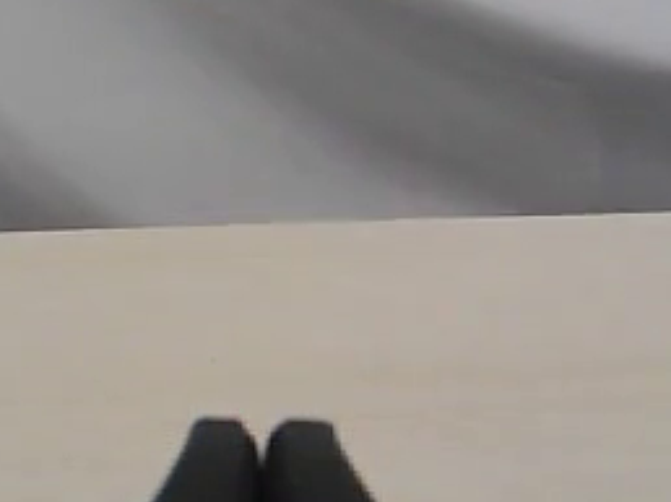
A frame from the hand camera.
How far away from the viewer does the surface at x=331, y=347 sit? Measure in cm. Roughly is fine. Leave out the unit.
59
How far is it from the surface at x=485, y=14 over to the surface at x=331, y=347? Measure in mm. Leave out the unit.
447
